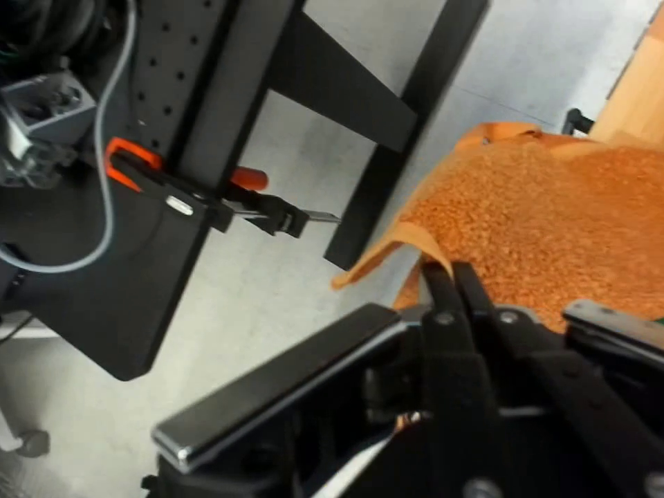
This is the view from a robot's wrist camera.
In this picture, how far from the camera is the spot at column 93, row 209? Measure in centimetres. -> 40.2 centimetres.
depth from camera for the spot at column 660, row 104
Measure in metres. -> 0.371 metres.
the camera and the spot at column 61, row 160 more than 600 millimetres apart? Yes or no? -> No.
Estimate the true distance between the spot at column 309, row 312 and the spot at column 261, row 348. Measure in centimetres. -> 14.8 centimetres.
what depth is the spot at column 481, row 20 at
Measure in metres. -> 0.947 metres.
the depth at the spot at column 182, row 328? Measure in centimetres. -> 122.9 centimetres.
